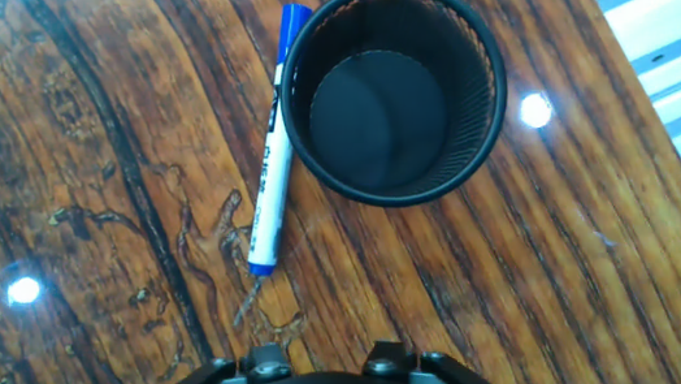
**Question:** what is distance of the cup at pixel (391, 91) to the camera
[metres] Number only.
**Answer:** 0.325

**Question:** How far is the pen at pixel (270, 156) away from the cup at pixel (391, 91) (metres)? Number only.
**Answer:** 0.076

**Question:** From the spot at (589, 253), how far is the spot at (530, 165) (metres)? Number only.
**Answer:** 0.058

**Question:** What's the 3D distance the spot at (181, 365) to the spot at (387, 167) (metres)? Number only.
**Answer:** 0.160

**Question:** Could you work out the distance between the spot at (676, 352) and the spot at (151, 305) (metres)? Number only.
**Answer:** 0.293

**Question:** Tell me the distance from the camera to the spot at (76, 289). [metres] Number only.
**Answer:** 0.329

